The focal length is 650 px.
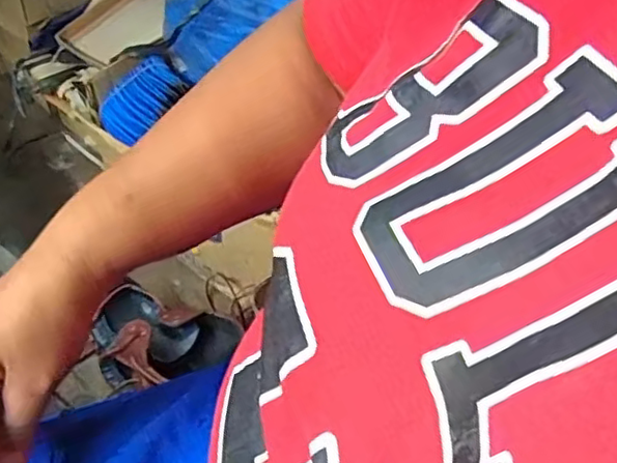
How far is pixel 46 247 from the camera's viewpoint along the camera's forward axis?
0.334 metres

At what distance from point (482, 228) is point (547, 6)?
0.061 metres

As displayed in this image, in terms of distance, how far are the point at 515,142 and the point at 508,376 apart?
62mm

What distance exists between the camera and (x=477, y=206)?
189 millimetres

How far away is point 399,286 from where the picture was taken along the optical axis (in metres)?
0.196

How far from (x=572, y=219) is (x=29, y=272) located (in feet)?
0.860

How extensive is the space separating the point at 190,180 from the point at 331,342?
0.172 metres

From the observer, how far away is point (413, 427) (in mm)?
182

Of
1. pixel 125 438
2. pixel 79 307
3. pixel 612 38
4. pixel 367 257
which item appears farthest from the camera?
pixel 125 438

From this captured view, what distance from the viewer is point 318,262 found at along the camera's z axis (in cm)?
22.0

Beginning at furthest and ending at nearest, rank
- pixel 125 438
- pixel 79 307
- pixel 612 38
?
pixel 125 438
pixel 79 307
pixel 612 38

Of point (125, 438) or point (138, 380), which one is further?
point (138, 380)

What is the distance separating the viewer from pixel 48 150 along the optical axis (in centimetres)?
107.2

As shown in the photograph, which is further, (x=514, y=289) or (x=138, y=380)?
(x=138, y=380)

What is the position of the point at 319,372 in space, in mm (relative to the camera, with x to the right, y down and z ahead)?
(2, 43, 207)

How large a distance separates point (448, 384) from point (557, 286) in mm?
38

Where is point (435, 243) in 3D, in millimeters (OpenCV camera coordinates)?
(34, 3, 193)

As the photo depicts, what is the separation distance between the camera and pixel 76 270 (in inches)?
13.00

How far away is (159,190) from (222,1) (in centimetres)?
46.7

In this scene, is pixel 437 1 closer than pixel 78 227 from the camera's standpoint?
Yes

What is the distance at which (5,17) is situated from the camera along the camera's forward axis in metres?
0.996

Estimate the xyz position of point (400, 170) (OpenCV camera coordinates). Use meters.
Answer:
(0.028, -0.019, 0.209)

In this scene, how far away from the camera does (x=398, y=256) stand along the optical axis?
19.8cm
